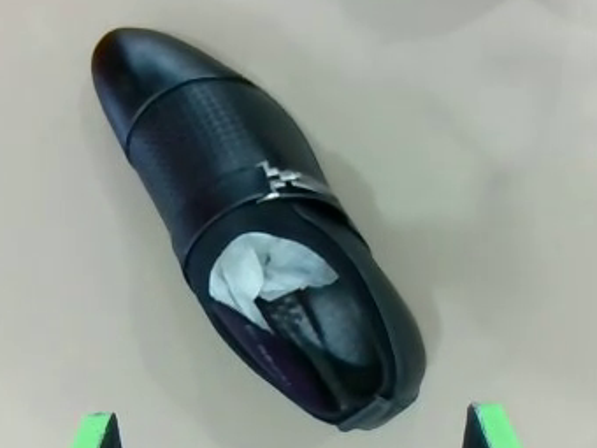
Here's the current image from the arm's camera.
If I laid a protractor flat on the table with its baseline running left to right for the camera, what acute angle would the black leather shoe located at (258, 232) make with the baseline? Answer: 52°.
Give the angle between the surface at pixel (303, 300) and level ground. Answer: 23°.
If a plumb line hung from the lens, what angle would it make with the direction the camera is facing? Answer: 12°.
